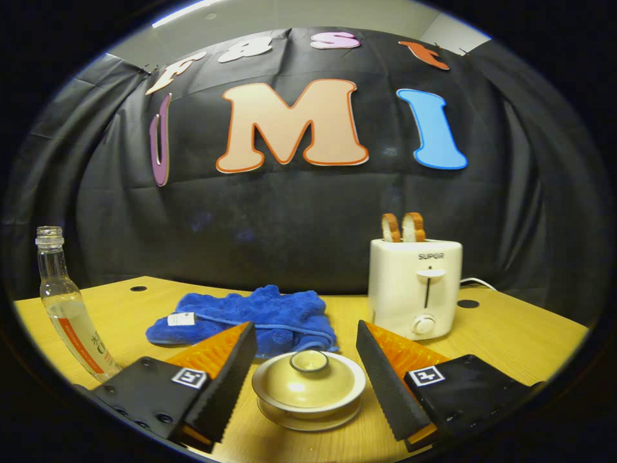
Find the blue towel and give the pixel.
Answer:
(244,319)

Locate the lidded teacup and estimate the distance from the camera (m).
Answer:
(309, 390), 0.105 m

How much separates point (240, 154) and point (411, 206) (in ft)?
1.46

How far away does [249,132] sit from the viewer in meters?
0.45

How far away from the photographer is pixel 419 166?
432 mm

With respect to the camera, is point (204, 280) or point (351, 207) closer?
point (351, 207)

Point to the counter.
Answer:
(508, 335)

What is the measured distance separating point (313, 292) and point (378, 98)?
58.4 centimetres

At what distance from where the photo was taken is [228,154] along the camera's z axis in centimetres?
46.4

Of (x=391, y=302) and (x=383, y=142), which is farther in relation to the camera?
(x=383, y=142)

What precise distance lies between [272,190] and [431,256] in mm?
383

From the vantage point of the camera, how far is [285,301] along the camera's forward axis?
30.5 centimetres

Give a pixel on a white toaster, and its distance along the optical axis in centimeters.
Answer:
(414, 286), 23.8 centimeters

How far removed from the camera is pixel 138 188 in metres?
0.53

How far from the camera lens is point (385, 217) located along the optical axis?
352 mm

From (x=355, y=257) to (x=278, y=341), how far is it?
0.31 metres

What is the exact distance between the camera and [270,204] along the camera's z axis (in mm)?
487

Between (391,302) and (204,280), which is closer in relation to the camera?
(391,302)

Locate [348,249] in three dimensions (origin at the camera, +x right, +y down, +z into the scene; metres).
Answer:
(0.095, 0.048, 0.484)

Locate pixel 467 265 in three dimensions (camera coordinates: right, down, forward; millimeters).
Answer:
(434, 101, 428)

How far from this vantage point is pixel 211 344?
9.8 cm
